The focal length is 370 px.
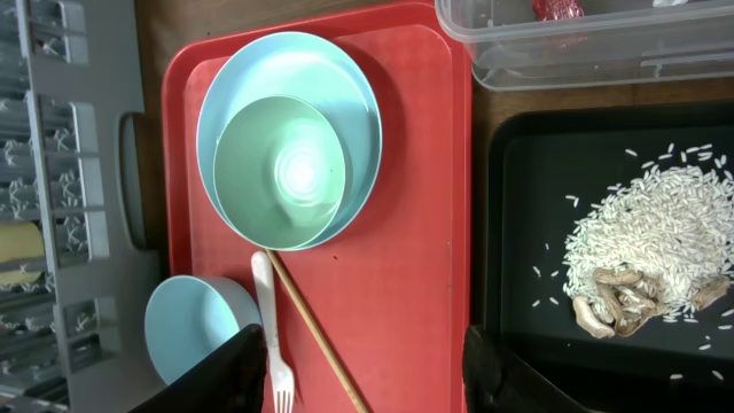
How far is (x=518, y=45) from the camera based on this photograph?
0.205m

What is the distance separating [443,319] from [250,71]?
0.273 m

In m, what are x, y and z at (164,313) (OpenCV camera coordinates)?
(-0.196, 0.106, 0.363)

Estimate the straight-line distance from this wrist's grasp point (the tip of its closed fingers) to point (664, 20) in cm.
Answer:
18.3

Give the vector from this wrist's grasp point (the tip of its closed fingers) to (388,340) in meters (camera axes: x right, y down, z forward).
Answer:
(0.021, 0.080, 0.222)

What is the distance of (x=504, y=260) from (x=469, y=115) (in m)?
0.111

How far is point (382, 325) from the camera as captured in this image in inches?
12.52

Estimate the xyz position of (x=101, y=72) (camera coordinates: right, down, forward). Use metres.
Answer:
(-0.257, -0.130, 0.362)

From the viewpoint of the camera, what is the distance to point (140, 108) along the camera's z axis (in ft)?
1.304

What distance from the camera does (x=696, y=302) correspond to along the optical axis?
234mm

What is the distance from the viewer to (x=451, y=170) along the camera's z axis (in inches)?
11.38

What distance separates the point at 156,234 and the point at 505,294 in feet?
1.192

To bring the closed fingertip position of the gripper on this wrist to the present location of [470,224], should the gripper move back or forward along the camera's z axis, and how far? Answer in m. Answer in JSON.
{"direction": "forward", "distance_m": 0.179}

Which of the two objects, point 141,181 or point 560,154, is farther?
point 141,181

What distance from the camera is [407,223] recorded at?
0.304 m

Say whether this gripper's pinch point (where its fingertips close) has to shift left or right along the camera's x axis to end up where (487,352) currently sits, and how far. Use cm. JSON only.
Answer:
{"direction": "right", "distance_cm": 2.6}

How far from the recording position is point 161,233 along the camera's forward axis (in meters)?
0.408

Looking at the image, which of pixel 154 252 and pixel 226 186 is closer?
pixel 226 186

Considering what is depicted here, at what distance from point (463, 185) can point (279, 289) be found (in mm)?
198

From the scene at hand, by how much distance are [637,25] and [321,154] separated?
228 millimetres

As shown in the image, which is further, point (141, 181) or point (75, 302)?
point (141, 181)

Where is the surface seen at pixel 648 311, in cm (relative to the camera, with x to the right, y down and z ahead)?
(18.6, 6.9, 24.0)

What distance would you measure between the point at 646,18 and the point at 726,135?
0.126 metres

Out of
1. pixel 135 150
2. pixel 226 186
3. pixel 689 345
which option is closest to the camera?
pixel 689 345

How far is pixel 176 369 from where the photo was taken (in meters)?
0.363

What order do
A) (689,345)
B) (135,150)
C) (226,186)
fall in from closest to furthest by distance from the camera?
(689,345) → (226,186) → (135,150)

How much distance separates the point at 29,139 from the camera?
1.473ft
